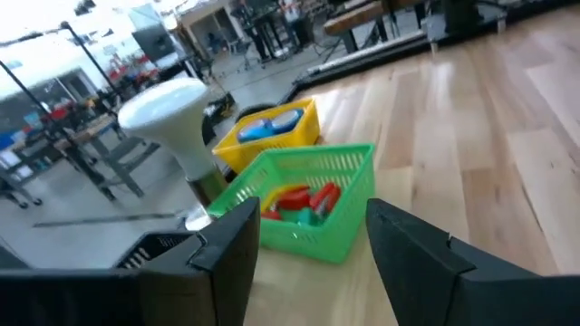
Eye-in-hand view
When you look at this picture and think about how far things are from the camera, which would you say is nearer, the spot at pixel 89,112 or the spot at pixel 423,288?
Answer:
The spot at pixel 423,288
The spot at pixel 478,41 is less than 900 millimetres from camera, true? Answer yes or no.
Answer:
Yes
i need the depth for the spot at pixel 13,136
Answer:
Approx. 3257 millimetres
